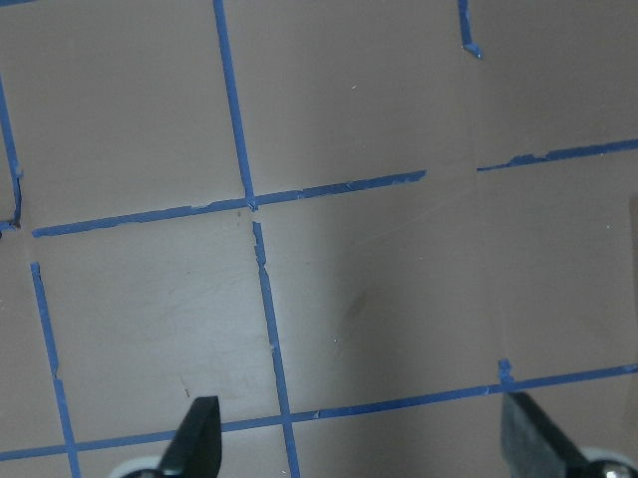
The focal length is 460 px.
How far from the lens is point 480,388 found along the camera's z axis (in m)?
0.50

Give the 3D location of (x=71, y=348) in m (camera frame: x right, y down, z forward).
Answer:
(-0.270, 0.116, 0.498)

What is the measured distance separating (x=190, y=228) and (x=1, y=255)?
20.5cm

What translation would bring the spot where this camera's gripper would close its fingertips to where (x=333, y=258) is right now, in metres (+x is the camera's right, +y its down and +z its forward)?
(0.000, -0.039, 0.328)

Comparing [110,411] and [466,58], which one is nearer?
[466,58]

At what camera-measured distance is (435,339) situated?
1.624 feet

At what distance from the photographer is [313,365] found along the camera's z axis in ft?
1.64

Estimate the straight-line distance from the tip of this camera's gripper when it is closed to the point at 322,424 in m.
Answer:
0.37

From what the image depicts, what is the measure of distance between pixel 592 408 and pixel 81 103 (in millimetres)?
633

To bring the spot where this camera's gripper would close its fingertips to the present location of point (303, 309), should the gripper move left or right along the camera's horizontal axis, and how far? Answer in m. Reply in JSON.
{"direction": "left", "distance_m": 0.032}

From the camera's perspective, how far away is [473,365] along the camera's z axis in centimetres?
49.7

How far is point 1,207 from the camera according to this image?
485 millimetres

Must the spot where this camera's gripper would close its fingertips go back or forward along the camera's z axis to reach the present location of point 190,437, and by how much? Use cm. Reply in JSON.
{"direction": "back", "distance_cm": 4.1}

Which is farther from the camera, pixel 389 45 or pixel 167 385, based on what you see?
pixel 167 385

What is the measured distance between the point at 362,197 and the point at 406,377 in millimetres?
200

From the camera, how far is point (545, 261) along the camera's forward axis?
0.49m

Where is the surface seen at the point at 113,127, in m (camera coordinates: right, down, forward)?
(-0.215, -0.117, 0.477)

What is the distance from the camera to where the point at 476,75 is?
0.47 m

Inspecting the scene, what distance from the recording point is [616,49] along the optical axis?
0.47 meters

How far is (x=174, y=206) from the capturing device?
484 mm

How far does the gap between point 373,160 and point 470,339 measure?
0.710ft

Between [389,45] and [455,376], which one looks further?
[455,376]

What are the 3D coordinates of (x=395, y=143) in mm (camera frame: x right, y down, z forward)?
(76, -100, 477)

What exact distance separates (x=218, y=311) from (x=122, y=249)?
12.1 cm

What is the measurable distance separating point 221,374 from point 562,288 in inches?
14.79
